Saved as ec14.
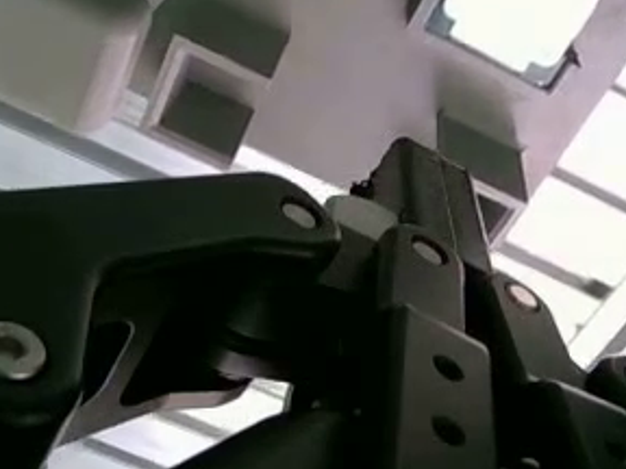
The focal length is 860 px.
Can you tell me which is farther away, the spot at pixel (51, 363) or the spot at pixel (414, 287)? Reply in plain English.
Farther: the spot at pixel (414, 287)
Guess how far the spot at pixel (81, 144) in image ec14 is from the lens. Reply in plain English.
I'd estimate 0.34 m.
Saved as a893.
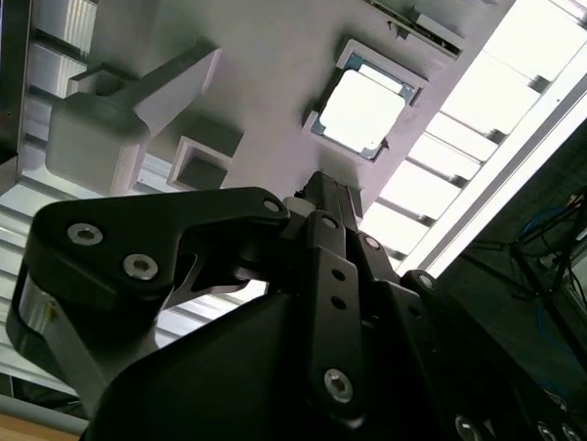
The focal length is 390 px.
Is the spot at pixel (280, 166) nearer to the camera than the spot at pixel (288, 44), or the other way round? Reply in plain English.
The spot at pixel (288, 44) is closer to the camera.
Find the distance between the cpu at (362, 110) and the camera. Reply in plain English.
About 0.24 m.
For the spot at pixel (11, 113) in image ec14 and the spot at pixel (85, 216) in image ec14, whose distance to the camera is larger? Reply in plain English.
The spot at pixel (11, 113) in image ec14, by depth.
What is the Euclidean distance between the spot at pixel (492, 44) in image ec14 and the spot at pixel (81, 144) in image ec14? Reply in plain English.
Approximately 0.16 m.
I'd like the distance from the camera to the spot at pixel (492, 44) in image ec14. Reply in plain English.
The camera is 0.28 m from the spot at pixel (492, 44) in image ec14.
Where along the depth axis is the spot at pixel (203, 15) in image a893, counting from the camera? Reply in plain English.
Depth: 0.23 m.
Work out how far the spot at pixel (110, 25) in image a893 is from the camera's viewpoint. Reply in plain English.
Somewhere near 0.24 m.
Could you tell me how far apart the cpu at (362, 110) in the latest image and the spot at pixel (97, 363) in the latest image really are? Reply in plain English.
Looks like 0.21 m.
